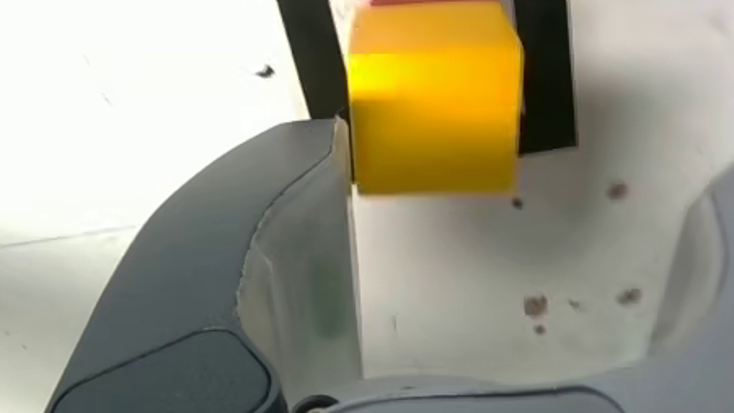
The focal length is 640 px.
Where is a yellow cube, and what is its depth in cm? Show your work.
Position in the image: (433, 66)
Edges: (349, 97), (519, 97)
Span in pixels = 519 - 349 = 170 px
Physical span ~ 4.1 cm
Distance = focal length * physical span / span in pixels = 640 * 4.1 / 170 = 15.4 cm
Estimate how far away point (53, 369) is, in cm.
33.4
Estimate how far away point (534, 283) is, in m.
0.277
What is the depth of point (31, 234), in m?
0.287
